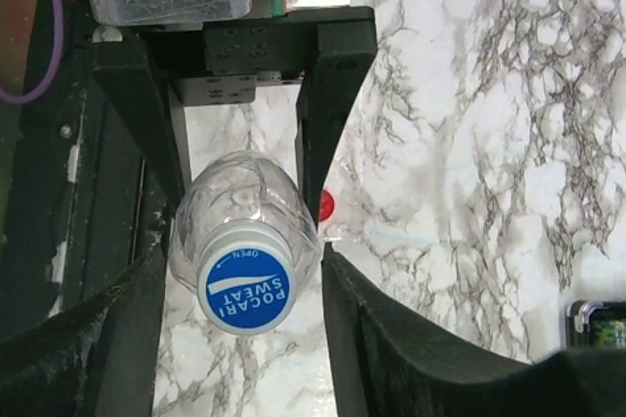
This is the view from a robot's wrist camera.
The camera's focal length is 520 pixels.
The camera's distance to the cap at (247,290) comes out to 15 cm.
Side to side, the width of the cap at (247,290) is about 3 cm.
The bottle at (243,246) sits 15 cm from the camera.
